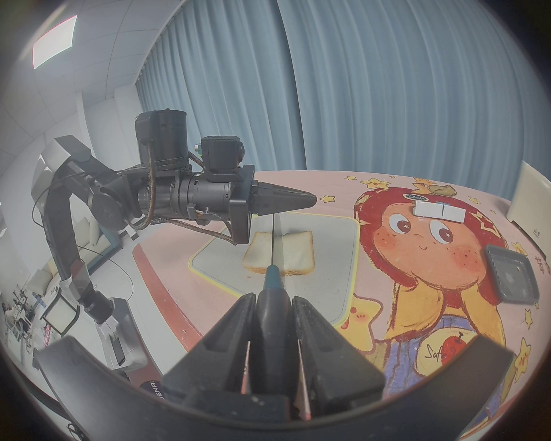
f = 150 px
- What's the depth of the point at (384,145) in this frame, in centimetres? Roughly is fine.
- Measured from the camera, the point at (384,145) is 69 cm away.
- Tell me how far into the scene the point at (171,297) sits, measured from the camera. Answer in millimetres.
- The distance from the camera to the point at (171,297) is 179 mm.
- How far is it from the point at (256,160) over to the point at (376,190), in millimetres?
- As the crow flies, the point at (256,160) to the point at (376,190) is 1122 mm.
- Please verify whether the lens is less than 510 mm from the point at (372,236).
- Yes
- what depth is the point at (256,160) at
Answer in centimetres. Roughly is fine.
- In camera coordinates, the point at (256,160) has a depth of 126 cm.
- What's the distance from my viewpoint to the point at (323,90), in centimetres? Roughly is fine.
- The depth of the point at (323,90) is 69 cm.
